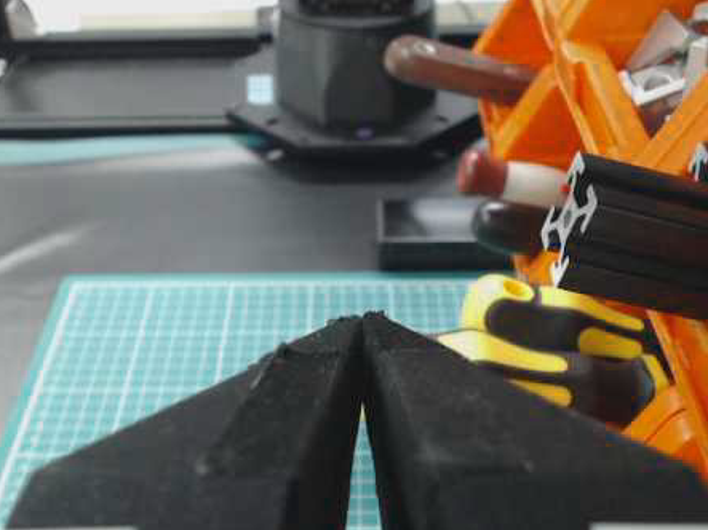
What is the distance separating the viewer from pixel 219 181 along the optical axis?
0.727m

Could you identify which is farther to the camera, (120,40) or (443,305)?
(120,40)

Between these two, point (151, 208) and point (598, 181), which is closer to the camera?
point (598, 181)

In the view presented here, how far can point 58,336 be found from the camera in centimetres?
58.7

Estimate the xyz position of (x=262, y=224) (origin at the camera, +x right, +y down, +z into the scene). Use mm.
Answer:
(-60, -27, 685)

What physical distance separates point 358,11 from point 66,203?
234 millimetres

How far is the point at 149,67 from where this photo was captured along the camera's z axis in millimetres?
893

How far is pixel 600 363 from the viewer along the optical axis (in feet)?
1.041

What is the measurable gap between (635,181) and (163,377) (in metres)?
0.394

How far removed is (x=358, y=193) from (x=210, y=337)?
0.593 feet

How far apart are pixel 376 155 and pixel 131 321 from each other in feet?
0.758

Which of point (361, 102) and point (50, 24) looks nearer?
point (361, 102)

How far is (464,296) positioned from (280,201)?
0.159 meters

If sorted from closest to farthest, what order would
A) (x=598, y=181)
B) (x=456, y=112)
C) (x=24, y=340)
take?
(x=598, y=181) → (x=24, y=340) → (x=456, y=112)

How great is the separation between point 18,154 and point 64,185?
0.057m

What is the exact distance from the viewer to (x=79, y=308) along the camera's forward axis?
60.6 centimetres

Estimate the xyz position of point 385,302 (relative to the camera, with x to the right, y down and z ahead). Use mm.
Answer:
(19, 22, 614)

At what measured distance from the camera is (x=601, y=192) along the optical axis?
0.201 metres

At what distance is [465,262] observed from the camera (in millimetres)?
645

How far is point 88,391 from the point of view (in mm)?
551

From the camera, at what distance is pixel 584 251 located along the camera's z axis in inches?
7.93

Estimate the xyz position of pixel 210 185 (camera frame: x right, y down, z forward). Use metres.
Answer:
(-0.099, -0.055, 0.721)

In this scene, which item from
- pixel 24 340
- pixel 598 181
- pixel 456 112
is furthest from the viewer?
pixel 456 112
